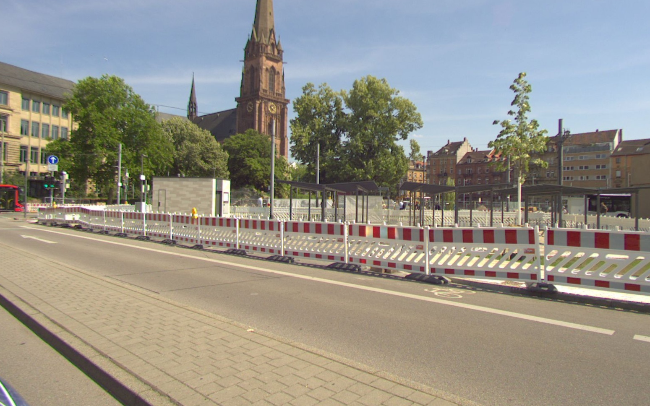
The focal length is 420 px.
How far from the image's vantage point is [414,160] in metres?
64.7

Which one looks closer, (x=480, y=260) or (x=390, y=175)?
(x=480, y=260)

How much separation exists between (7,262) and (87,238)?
939cm

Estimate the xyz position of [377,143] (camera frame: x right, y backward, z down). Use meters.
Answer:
(7.50, -59.45, -8.26)

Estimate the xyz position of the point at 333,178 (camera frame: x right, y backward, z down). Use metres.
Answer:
(1.36, -62.27, -3.64)

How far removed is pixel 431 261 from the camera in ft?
35.6

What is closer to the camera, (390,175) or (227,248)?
(227,248)

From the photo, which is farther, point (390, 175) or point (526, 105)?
point (390, 175)

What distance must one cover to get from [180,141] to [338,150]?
32.7m

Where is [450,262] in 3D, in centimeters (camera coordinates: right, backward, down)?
(334, -1100, 153)

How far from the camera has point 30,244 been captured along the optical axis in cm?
1464

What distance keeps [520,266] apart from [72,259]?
11.3m

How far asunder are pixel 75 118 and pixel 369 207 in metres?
62.4

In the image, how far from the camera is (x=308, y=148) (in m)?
64.3

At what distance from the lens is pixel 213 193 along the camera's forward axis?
24.6m

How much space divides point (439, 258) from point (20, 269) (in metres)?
9.78

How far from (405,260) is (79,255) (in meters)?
8.87

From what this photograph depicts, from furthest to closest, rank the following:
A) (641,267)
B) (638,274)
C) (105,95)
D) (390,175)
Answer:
(105,95)
(390,175)
(641,267)
(638,274)

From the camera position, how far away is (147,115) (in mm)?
70221

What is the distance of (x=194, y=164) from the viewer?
2941 inches

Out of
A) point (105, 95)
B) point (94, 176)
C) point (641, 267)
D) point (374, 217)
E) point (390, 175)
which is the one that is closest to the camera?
point (641, 267)

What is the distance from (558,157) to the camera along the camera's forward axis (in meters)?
26.6

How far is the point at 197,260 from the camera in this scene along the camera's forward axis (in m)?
11.2
